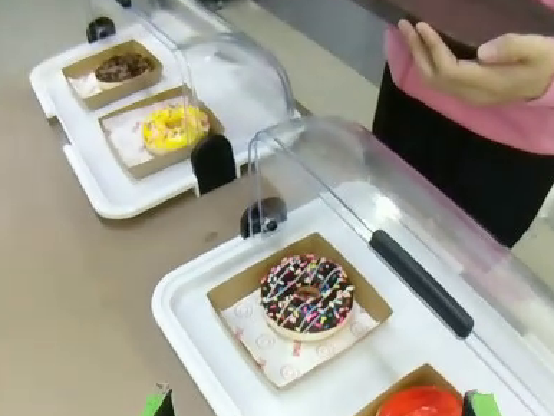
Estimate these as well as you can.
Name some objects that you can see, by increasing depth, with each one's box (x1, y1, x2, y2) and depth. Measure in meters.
1. chocolate sprinkle donut: [261, 254, 355, 337]; 0.520 m
2. brown cardboard box: [207, 232, 392, 370]; 0.528 m
3. white tray: [30, 24, 274, 219]; 0.634 m
4. brown cardboard box: [99, 86, 224, 179]; 0.638 m
5. yellow donut: [142, 105, 210, 153]; 0.676 m
6. chocolate sprinkle donut: [95, 52, 154, 83]; 0.776 m
7. brown cardboard box: [62, 40, 162, 110]; 0.803 m

